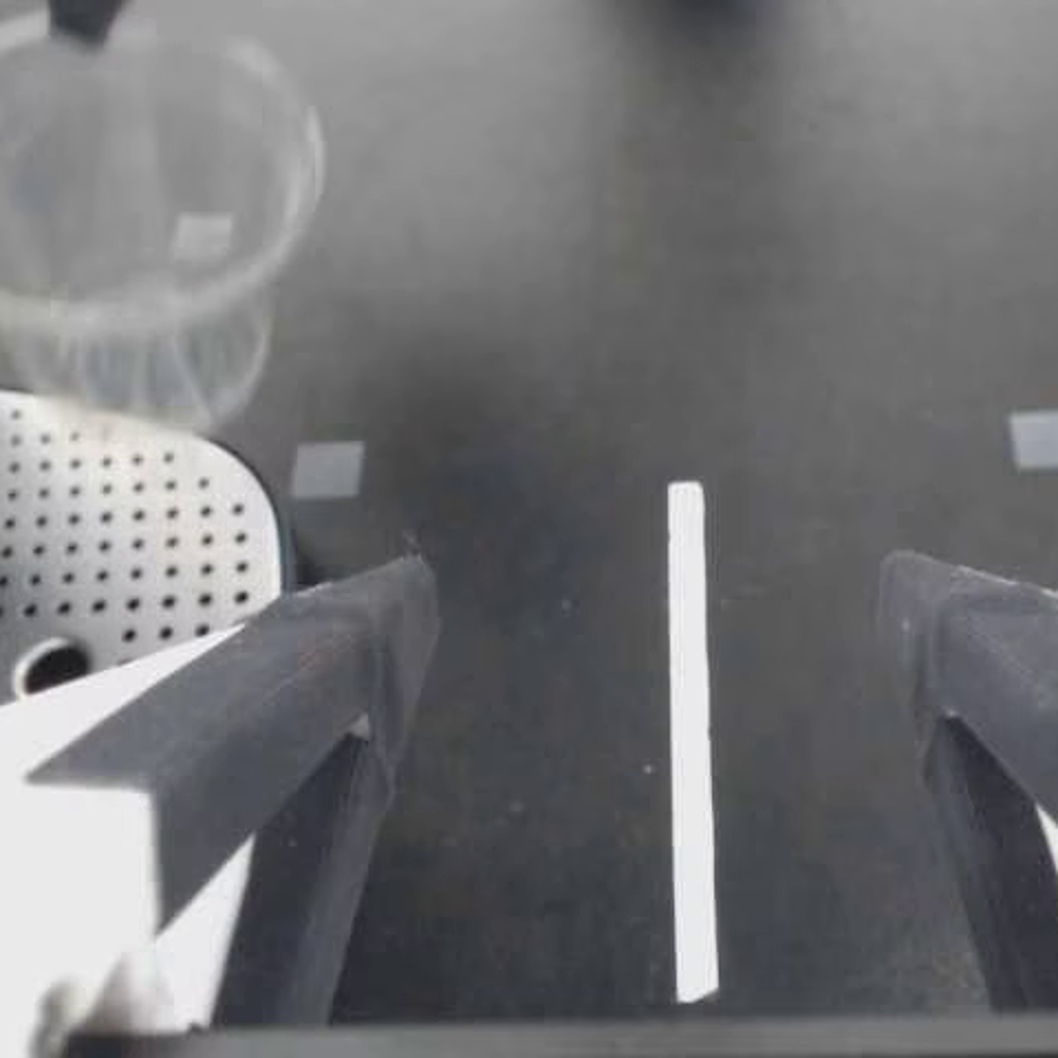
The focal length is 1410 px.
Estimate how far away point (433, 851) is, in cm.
36.1
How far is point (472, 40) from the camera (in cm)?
51.4
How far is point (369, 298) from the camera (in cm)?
45.5
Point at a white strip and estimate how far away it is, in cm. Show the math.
Location: (686, 730)
Endpoints: (683, 481), (697, 999)
Span in the image = sqrt((697 - 683)**2 + (999 - 481)**2) = 518 px
True span ~ 14.7 cm
Distance from the camera = focal length * true span / span in the image = 1410 * 14.7 / 518 = 40.0 cm
